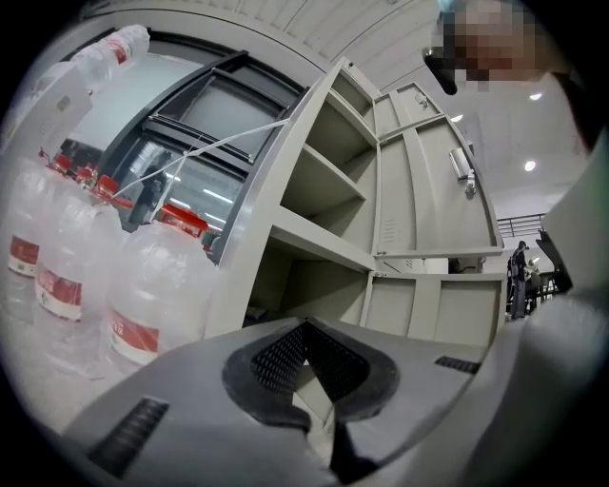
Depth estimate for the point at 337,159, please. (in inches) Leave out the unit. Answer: 22.8
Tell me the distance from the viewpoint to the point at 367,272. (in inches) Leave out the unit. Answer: 12.6
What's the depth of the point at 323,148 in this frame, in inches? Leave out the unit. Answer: 21.2
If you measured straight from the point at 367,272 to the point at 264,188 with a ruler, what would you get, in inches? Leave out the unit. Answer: 11.2
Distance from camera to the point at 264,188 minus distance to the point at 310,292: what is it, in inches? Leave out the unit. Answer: -11.4
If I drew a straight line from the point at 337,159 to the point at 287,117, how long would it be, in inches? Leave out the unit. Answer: 36.3
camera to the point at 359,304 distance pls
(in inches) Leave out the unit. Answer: 12.2
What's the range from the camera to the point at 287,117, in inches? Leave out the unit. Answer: 40.6
